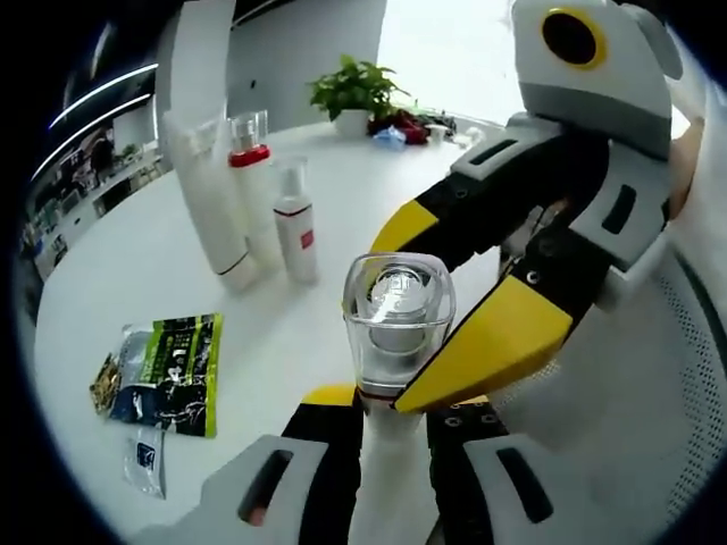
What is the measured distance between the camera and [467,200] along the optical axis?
78 mm

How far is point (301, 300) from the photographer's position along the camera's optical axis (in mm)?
218

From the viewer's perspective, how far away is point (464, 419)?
0.071 metres

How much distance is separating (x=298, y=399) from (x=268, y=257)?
0.153 m

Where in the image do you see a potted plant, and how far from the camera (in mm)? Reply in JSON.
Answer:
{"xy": [354, 92], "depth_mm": 648}

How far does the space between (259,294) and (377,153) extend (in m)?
0.604

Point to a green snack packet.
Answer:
[169,368]

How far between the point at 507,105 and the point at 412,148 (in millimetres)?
1531

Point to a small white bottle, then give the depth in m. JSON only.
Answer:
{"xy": [295, 221], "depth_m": 0.180}

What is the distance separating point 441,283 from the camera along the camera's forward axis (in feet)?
0.209

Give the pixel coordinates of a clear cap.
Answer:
(397,312)

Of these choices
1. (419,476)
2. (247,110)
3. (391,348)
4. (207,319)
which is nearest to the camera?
(391,348)

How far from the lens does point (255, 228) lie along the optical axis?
0.677ft

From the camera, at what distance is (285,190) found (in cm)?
16.5

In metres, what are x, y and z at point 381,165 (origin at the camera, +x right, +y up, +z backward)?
(-0.014, 0.290, -0.562)

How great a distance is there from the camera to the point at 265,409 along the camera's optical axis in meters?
0.138

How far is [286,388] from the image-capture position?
0.153m

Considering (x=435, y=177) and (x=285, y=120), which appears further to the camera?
(x=285, y=120)

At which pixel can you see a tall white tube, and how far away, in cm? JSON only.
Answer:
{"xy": [209, 172], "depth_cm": 13.5}

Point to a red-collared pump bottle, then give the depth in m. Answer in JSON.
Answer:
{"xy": [252, 172], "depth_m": 0.172}

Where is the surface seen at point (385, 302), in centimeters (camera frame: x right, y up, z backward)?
(0.0, -0.6, -6.2)

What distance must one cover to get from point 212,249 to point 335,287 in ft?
0.412
